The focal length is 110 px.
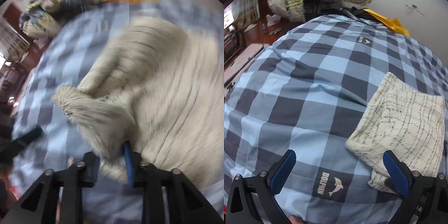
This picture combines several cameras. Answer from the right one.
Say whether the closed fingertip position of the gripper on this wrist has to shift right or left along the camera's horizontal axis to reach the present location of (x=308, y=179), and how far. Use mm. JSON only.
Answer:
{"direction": "left", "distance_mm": 64}

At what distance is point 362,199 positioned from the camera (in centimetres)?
17.7

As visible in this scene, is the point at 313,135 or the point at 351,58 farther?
the point at 351,58

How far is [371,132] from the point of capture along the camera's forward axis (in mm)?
229

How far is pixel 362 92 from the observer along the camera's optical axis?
28.4cm

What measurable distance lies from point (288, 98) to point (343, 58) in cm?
22.3

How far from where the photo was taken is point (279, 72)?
0.907 feet

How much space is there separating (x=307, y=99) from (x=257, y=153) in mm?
182

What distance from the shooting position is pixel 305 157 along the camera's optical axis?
20.2 cm

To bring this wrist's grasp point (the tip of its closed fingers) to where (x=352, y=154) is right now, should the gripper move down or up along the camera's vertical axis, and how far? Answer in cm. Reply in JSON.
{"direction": "down", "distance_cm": 5.0}

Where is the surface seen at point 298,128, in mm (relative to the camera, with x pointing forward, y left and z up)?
(222, 82, -36)

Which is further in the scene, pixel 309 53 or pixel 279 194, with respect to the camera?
pixel 309 53

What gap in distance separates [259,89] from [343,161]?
0.296 m

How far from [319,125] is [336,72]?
16.5 cm

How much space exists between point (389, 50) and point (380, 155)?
48.7cm

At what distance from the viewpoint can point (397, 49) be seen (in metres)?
0.434

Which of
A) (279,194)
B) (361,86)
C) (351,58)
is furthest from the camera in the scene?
(351,58)

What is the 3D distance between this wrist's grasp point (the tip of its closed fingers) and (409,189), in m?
0.096

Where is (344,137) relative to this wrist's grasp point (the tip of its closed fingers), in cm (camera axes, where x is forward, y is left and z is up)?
(10.2, -1.4, -1.3)

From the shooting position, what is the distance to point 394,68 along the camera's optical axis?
1.177 feet

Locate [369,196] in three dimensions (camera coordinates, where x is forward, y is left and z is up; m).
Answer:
(0.182, -0.078, -0.197)

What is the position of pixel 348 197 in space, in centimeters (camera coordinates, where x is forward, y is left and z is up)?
(17.8, -2.6, -18.8)

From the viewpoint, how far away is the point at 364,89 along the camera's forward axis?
289mm

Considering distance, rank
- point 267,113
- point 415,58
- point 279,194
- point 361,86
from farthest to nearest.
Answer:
1. point 415,58
2. point 361,86
3. point 267,113
4. point 279,194

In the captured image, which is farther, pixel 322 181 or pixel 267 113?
pixel 267 113

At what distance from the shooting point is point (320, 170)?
19.6cm

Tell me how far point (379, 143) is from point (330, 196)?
15.9cm
